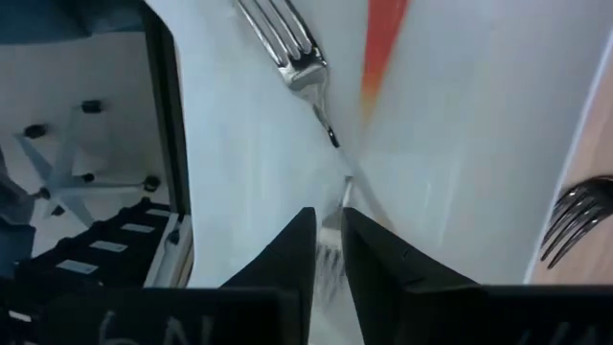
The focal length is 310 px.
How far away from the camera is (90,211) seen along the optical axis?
1.45m

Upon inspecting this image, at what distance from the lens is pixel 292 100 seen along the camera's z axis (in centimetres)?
17.6

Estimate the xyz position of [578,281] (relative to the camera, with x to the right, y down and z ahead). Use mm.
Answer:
(151, 61, 170)

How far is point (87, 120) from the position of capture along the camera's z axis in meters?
1.31

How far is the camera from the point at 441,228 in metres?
0.18

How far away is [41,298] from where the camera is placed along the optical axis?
0.30 m

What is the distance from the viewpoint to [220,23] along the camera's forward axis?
0.15 m

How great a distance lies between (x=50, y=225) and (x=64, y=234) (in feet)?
0.26

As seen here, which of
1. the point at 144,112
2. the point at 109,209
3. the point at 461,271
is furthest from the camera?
the point at 109,209

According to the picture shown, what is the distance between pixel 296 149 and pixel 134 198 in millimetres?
1390

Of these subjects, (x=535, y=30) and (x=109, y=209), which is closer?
(x=535, y=30)

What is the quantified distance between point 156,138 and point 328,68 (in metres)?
1.24

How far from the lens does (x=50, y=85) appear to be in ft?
4.23

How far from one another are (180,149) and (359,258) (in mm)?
169

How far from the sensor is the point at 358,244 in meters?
0.09

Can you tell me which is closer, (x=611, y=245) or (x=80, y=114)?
(x=611, y=245)

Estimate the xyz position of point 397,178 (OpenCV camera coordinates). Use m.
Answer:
(0.052, 0.005, 0.174)

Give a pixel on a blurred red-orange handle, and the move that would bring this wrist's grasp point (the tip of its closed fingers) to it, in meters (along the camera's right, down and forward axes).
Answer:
(380, 38), offset (0.027, -0.084, 0.046)
